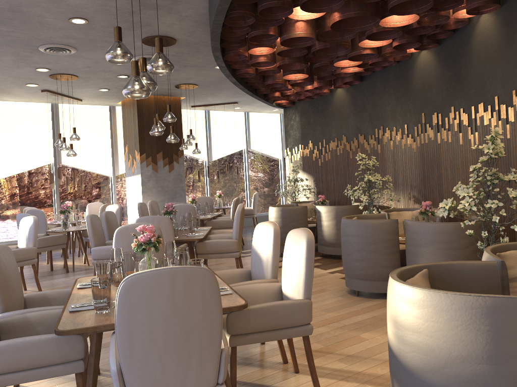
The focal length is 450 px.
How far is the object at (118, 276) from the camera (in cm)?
247.1
